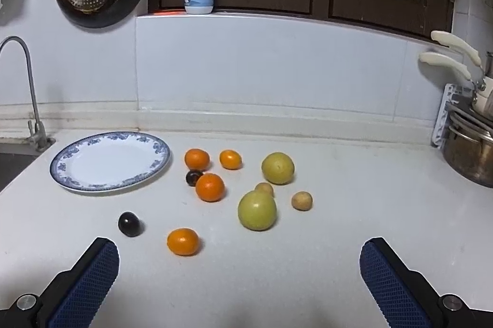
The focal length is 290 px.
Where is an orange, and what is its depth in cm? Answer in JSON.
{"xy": [210, 186], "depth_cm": 38.0}
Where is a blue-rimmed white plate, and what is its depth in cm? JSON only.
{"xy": [110, 161], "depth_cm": 47.3}
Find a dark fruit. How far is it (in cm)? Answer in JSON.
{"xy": [128, 223], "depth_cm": 31.2}
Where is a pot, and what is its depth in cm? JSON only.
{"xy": [482, 158], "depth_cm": 43.4}
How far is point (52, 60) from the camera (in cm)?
54.6
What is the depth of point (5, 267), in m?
0.233
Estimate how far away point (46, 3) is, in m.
0.484
